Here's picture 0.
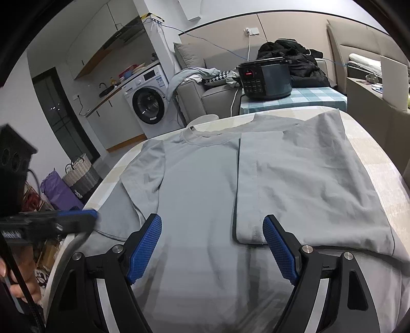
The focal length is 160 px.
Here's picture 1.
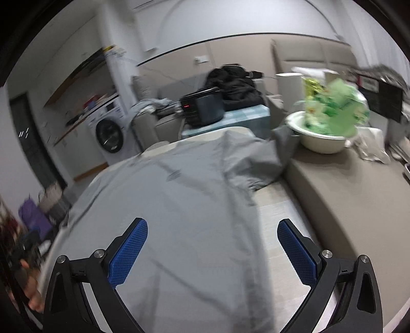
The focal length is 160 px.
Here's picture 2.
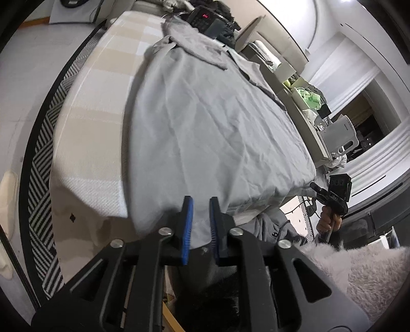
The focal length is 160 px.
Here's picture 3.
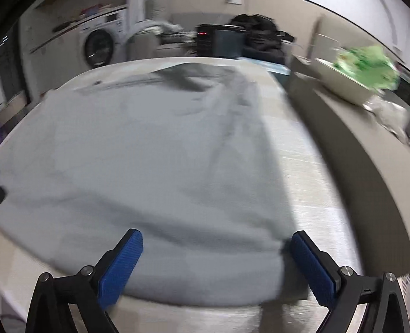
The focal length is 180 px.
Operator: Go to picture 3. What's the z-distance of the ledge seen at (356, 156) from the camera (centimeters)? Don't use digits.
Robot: Thirteen centimetres.
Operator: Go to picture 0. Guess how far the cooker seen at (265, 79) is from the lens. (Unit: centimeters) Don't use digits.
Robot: Sixty centimetres.
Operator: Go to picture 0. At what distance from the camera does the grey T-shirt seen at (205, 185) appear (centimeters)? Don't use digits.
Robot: Twenty centimetres.
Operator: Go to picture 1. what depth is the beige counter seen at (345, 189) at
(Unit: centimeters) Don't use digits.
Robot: Thirteen centimetres.
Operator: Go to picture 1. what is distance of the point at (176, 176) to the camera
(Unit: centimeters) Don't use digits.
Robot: Thirty-three centimetres.
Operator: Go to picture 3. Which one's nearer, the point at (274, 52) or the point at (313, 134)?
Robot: The point at (313, 134).
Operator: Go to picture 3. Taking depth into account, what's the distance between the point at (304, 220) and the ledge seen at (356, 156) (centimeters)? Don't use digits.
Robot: Eight centimetres.
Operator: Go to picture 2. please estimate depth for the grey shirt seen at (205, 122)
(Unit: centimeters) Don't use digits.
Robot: Twenty-one centimetres.
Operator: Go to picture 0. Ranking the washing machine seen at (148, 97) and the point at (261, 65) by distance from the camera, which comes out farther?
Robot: The washing machine seen at (148, 97).
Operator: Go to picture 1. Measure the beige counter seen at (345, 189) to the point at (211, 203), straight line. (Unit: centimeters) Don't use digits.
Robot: Nineteen centimetres.
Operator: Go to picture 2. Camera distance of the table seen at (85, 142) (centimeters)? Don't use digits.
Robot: Eleven centimetres.
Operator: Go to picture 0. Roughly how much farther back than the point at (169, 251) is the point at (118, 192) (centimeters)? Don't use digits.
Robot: Twelve centimetres.
